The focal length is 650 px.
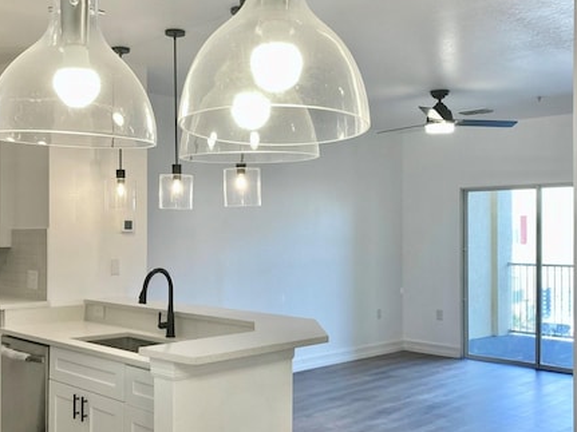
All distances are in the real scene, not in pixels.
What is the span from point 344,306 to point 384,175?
182 centimetres

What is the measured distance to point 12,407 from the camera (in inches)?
160

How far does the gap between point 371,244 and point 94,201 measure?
4376mm

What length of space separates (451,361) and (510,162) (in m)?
2.48

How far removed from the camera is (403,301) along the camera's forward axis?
8.69m

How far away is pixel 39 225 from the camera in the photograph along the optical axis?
4472 millimetres

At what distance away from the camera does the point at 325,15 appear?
381cm

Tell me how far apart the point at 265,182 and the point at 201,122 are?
19.1 ft

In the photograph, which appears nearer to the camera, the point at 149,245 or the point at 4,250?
the point at 4,250

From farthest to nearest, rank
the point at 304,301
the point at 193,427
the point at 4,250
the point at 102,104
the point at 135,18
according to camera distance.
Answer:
the point at 304,301, the point at 4,250, the point at 135,18, the point at 193,427, the point at 102,104

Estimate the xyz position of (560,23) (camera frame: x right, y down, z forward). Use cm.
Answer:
(165, -117, 401)

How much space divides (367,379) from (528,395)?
62.2 inches

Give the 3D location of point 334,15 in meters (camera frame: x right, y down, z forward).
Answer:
(0.26, -1.17, 3.81)

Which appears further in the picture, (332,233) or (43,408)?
(332,233)

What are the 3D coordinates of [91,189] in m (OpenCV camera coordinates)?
(-1.41, -0.19, 4.63)

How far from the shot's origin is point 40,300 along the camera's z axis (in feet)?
14.6

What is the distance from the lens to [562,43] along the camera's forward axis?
444cm

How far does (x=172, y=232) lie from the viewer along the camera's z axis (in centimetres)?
605

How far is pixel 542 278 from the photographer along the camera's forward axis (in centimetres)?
759

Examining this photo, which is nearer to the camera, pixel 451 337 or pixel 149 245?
pixel 149 245

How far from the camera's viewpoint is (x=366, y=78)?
17.8 ft

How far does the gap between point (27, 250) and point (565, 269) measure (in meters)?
5.77

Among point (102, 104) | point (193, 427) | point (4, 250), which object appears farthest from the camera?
point (4, 250)
